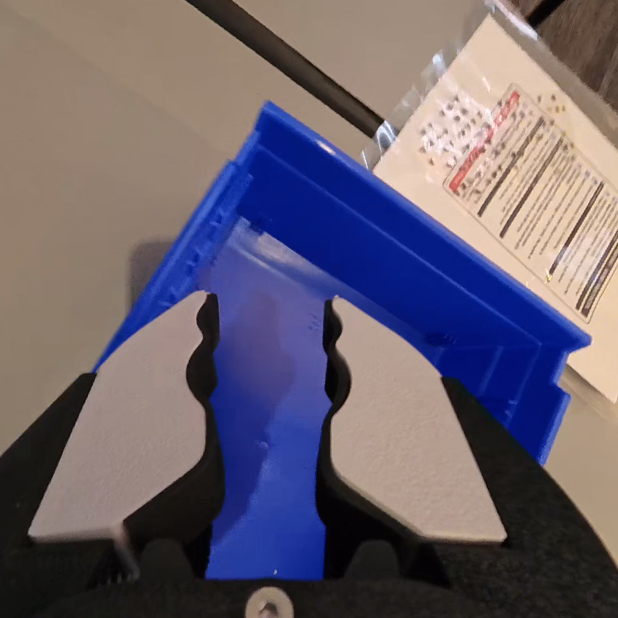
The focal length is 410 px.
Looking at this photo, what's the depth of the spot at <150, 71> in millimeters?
Looking through the camera, the spot at <150, 71> is about 274mm away.

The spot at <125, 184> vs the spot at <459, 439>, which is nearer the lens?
Out of the spot at <125, 184> and the spot at <459, 439>, closest to the camera is the spot at <459, 439>.

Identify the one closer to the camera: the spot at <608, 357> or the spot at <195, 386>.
Between the spot at <195, 386> and the spot at <608, 357>, the nearer to the camera turns out to be the spot at <195, 386>.

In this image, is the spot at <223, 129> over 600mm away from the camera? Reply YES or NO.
NO

